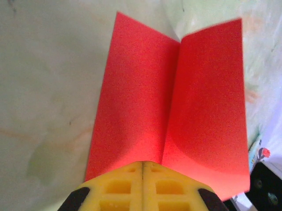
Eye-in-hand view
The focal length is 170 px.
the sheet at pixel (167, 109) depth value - 11.1 cm
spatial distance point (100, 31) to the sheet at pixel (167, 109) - 6.3 cm
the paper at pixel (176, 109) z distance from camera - 10.6 cm
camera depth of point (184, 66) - 9.7 cm
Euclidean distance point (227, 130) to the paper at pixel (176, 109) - 3.2 cm
